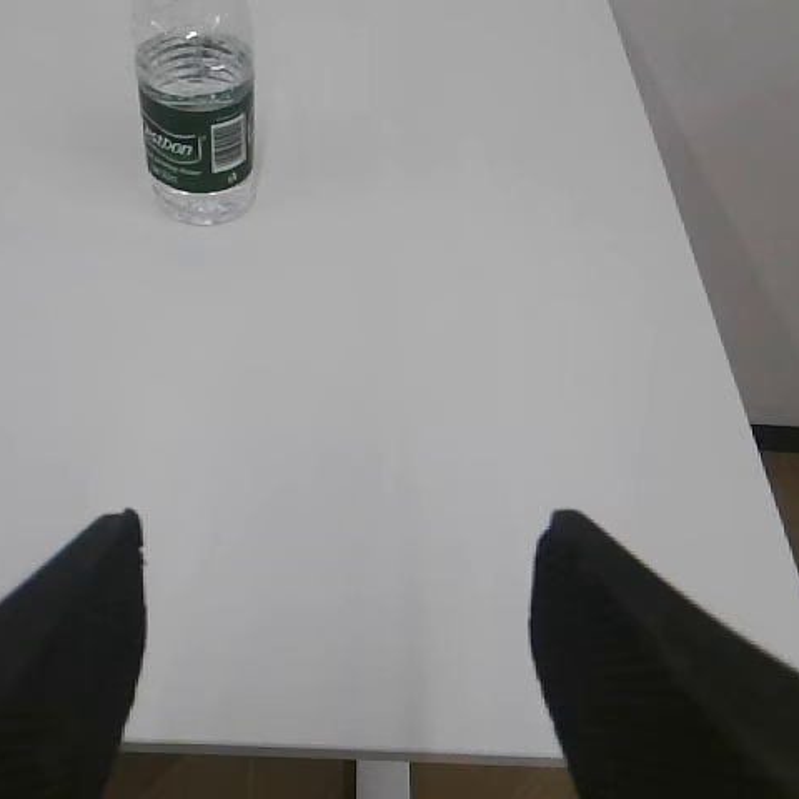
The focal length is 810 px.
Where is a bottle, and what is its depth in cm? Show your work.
Pixel: (192, 42)
Edges: (142, 114), (252, 107)
Apparent size = √((252 − 142)² + (114 − 107)²) = 110 px
True size ≈ 5.5 cm
Depth = focal length × true size ÷ apparent size = 810 × 5.5 ÷ 110 = 40.5 cm
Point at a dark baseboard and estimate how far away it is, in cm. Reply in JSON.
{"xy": [773, 440], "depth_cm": 125.0}
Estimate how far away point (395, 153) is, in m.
0.520
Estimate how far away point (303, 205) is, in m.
0.486
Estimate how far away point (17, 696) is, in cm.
7.6
